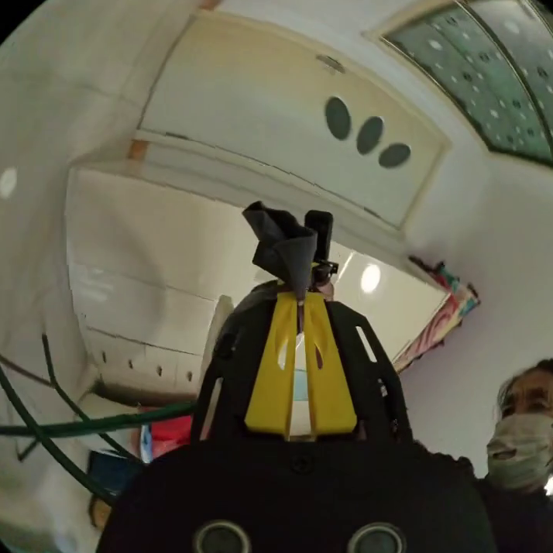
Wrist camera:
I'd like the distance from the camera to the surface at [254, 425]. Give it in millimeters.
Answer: 57 millimeters
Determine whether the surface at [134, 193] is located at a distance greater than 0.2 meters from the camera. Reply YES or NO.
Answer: YES
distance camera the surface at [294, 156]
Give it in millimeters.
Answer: 1136 millimeters
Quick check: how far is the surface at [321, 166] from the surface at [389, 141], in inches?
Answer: 20.2 inches
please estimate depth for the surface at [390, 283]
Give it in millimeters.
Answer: 975 millimeters
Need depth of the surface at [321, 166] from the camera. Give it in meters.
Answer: 1.194 meters
